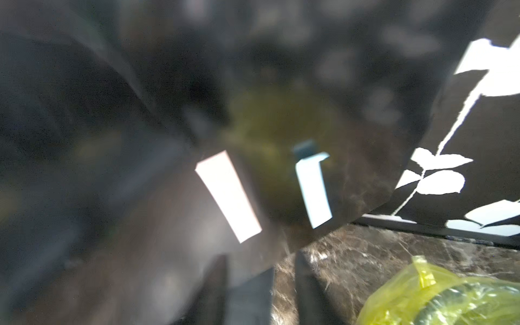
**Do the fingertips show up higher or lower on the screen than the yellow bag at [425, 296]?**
higher

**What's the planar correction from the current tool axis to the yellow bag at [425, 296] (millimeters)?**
right by 161, then down by 99

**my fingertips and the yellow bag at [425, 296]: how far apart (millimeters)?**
193

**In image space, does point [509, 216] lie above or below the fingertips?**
above

